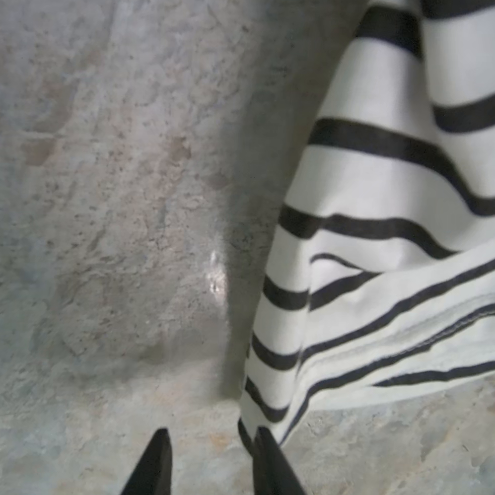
Q1. What's the depth of the striped cloth located at (491, 215) in this frame?
A1. 7.5 cm

Q2. What lateral correction lines the TCP up with the striped cloth located at (491, 215)?
A2. right by 6.3 cm

